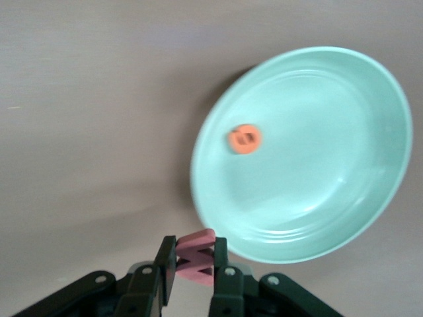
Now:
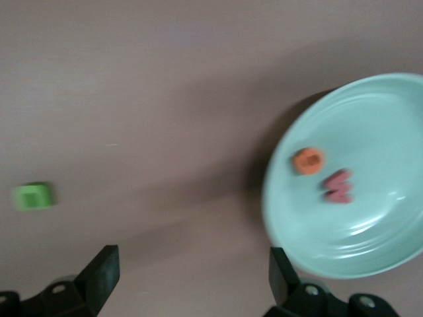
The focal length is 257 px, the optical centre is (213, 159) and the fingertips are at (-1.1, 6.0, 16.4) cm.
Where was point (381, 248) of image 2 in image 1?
[316, 234]
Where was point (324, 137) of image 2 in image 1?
[263, 114]
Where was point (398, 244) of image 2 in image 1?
[333, 230]
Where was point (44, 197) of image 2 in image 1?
out of view
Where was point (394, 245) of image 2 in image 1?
[329, 231]
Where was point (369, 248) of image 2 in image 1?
[305, 234]
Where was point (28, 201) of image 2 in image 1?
out of view
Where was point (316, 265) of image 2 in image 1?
[245, 250]
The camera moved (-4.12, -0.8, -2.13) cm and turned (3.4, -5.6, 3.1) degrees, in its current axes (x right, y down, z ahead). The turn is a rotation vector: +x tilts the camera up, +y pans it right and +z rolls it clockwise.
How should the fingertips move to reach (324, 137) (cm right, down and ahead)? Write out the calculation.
Match in image 1: (263, 114)
Lens distortion: small
Corrected for the turn = (263, 114) rotated by (-3.4, 5.6, -3.1) degrees = (287, 125)
Parallax in x = 287 - 324 = -37 px
Pixels from centre = 287 - 213 = 74 px
Depth = (focal length * move right - pixels from centre * move ahead) / parallax = (257 * (-4.12) - 74 * (-2.13)) / (-37) = (-1058.84 - (-157.62)) / (-37) = -901.22 / (-37) = 24.4 cm
Right of the camera: about 10.7 cm
Down from the camera: about -2.2 cm
Offset = (right, down, depth) - fingertips = (10.7, -2.2, 24.4) - (-1.1, 6.0, 16.4) = (11.8, -8.2, 8.0) cm
Would the fingertips close on that exact spot? no
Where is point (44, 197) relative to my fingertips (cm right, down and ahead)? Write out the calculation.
Match in image 1: out of view, so can't triangulate
Depth: about 22.3 cm
Right of the camera: about -14.8 cm
Down from the camera: about 3.4 cm
Offset = (right, down, depth) - fingertips = (-14.8, 3.4, 22.3) - (-1.1, 6.0, 16.4) = (-13.7, -2.6, 5.9) cm
Would the fingertips close on that exact spot? no
